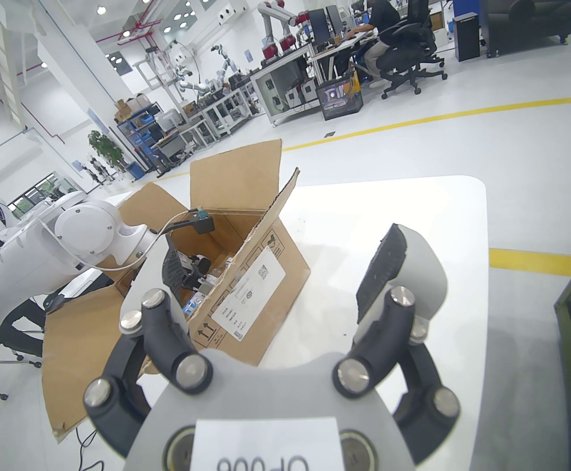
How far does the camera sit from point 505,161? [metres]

1.121m

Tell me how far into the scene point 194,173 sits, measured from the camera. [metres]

0.527m

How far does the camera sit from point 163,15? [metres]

5.179m

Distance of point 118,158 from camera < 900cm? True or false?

true

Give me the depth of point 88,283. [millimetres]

1756mm

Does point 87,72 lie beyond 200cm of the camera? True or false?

true

